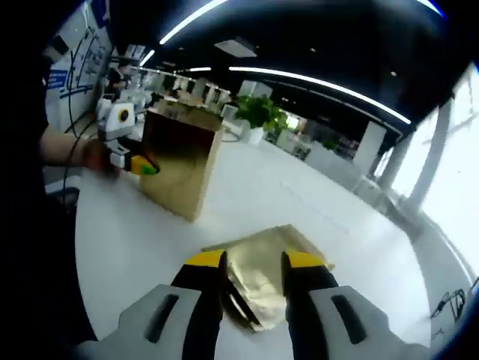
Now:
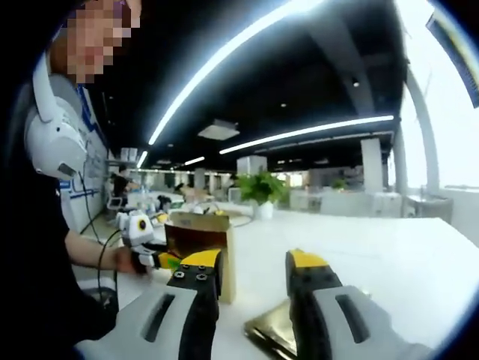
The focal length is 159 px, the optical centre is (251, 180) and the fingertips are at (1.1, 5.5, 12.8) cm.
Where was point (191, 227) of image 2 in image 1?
[176, 118]
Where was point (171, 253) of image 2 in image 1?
[144, 156]
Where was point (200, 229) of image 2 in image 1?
[185, 122]
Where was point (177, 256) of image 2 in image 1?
[150, 162]
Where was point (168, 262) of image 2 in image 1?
[139, 168]
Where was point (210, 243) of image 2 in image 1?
[192, 142]
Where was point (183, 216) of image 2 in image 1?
[171, 106]
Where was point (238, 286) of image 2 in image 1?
[204, 207]
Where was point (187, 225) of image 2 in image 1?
[172, 116]
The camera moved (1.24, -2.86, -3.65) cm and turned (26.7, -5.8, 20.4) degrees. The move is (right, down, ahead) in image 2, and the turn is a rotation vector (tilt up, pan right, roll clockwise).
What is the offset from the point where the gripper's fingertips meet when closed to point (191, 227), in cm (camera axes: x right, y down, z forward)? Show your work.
Same point in image 1: (176, 118)
Lens distortion: too large to triangulate
Depth by eye ~ 25.0 cm
Right of the camera ~ -10.2 cm
Down from the camera ~ 8.0 cm
From the fingertips = (right, down, depth) - fingertips = (-10.2, 8.0, 25.0) - (1.1, 5.5, 12.8) = (-11.3, 2.5, 12.2) cm
Would closing now pinch that exact spot? no
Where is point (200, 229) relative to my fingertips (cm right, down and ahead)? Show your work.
Same point in image 1: (185, 122)
Lens distortion: too large to triangulate
Depth by eye ~ 24.6 cm
Right of the camera ~ -8.6 cm
Down from the camera ~ 8.1 cm
From the fingertips = (right, down, depth) - fingertips = (-8.6, 8.1, 24.6) - (1.1, 5.5, 12.8) = (-9.7, 2.6, 11.8) cm
Would closing now pinch that exact spot? no
